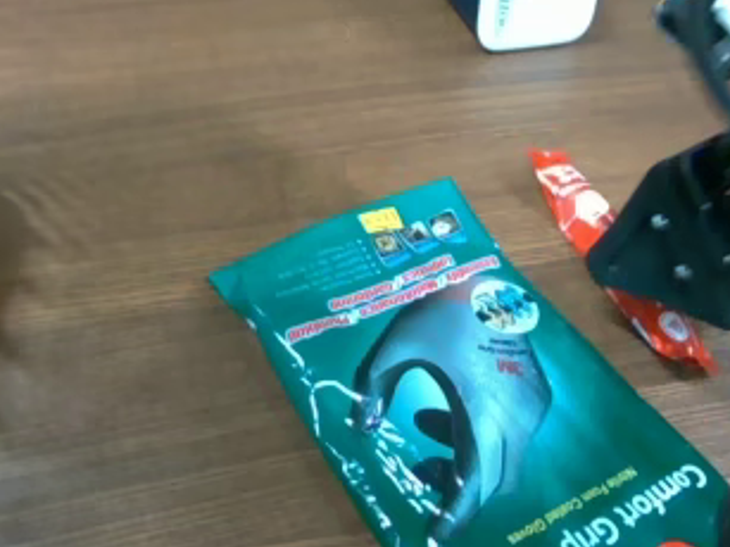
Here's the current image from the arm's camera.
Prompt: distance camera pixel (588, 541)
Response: The range from the camera to pixel (588, 541) is 28 centimetres.

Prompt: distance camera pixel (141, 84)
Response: The range from the camera to pixel (141, 84) is 47 centimetres.

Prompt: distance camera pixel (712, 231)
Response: The range from the camera to pixel (712, 231) is 28 centimetres.

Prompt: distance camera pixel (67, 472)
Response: The range from the camera to pixel (67, 472) is 30 centimetres.

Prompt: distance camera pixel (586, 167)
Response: The range from the camera to pixel (586, 167) is 45 centimetres.

